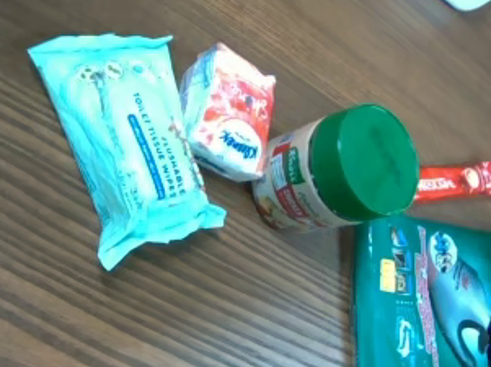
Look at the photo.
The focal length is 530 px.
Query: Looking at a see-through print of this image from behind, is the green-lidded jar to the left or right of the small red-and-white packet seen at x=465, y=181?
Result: right
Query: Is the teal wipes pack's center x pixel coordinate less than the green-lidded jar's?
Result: yes
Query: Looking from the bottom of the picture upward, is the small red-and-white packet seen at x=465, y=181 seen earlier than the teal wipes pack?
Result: yes
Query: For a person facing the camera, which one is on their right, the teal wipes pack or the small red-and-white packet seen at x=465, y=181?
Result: the teal wipes pack
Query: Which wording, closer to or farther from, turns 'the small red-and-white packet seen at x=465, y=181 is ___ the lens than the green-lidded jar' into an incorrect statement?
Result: closer to
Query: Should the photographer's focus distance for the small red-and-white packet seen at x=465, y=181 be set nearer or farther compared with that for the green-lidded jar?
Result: farther
